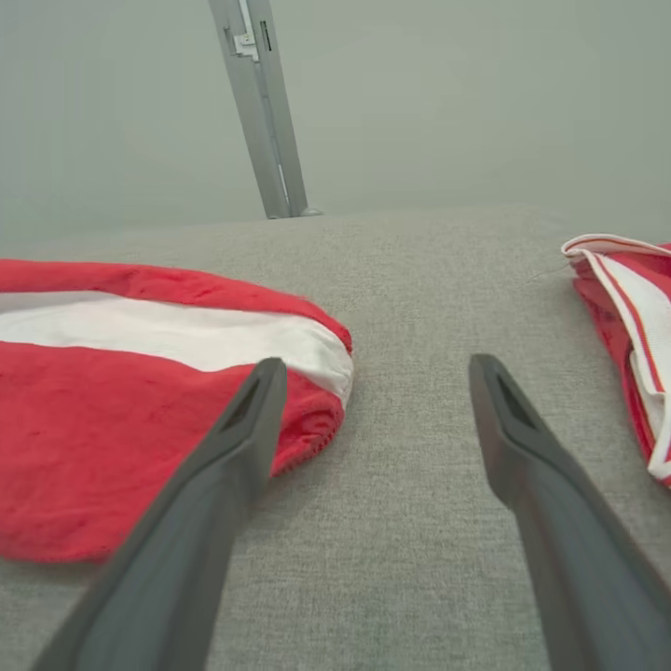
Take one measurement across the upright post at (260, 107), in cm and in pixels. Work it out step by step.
Actual size ≈ 7.3 cm
Edges: (238, 113), (287, 101)
Size in pixels = sqrt((287 - 238)^2 + (113 - 101)^2) = 50 px
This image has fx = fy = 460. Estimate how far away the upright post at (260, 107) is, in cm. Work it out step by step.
Depth = focal length * actual size / size in pixels = 460 * 7.3 / 50 = 67.2 cm
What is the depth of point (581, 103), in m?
0.623
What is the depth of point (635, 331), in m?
0.203
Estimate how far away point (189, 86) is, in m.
0.641
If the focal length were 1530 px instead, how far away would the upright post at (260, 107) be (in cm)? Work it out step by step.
Depth = focal length * actual size / size in pixels = 1530 * 7.3 / 50 = 223.4 cm
